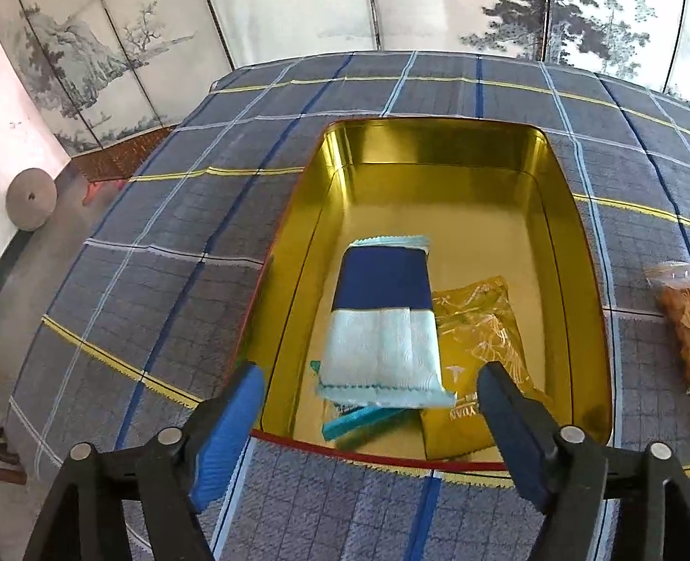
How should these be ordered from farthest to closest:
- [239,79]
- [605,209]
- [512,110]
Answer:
[239,79], [512,110], [605,209]

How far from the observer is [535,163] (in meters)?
0.232

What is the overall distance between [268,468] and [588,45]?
1139 millimetres

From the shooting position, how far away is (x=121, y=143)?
1.344m

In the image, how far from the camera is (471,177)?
0.851 ft

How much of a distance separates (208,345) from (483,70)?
0.474 meters

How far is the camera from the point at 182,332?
0.748 ft

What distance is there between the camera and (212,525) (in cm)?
14.8

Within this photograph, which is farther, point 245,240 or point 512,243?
point 245,240

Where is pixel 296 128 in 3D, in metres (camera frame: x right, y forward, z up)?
(-0.057, 0.357, 0.172)

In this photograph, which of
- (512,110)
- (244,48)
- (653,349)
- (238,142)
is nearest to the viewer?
(653,349)

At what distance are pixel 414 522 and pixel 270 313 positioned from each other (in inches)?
5.38

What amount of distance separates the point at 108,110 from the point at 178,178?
4.613 feet

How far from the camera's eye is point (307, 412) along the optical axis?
182 mm

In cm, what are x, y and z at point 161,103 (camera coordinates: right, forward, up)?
(-77.9, 113.0, 72.6)

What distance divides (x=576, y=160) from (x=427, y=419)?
276mm

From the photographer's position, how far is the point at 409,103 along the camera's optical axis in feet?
1.145

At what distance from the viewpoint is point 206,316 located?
0.231m

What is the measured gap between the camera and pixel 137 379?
8.35 inches

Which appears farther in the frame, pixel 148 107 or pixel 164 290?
pixel 148 107

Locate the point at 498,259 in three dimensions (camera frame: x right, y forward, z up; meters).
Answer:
(0.103, 0.213, 0.014)

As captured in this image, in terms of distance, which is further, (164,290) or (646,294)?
(164,290)

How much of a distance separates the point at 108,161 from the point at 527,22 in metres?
1.987
